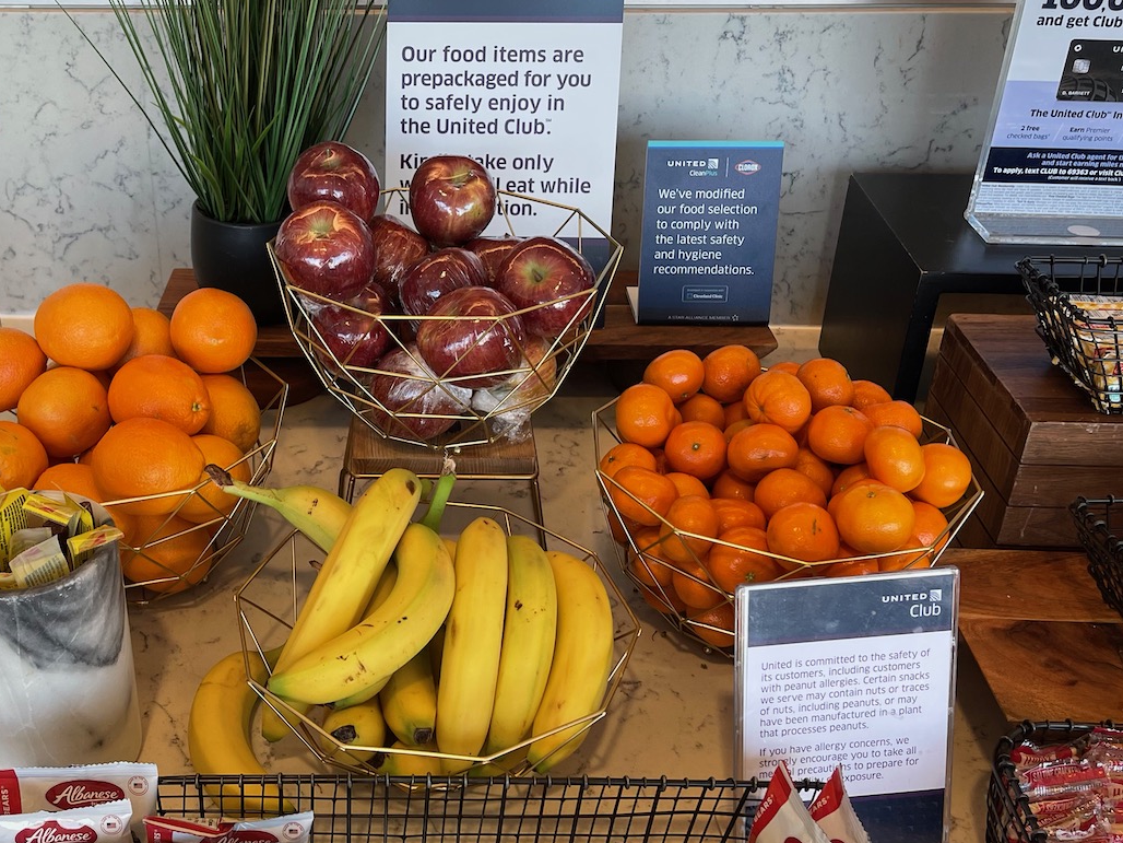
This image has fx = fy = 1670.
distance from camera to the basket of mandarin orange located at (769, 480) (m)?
1.112 m
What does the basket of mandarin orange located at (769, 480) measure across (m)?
0.250 m
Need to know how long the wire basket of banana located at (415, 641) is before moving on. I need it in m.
0.265 m
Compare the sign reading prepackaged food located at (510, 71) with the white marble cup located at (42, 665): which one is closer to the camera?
the white marble cup
